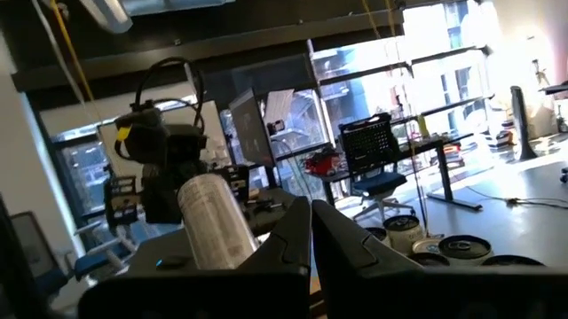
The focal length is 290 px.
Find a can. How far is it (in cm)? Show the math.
Position in the image: (403, 227)
Endpoints: (389, 239), (420, 228)
Span in the image = sqrt((420 - 389)^2 + (239 - 228)^2) = 33 px
Actual span ≈ 4.8 cm
Depth = focal length * actual span / span in the image = 290 * 4.8 / 33 = 42.2 cm
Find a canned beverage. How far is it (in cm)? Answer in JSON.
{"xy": [437, 258], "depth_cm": 32.6}
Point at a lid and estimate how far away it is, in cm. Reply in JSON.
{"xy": [464, 246], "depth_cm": 33.2}
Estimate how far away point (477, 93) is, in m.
4.145
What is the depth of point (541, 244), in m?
2.058
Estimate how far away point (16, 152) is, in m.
2.804
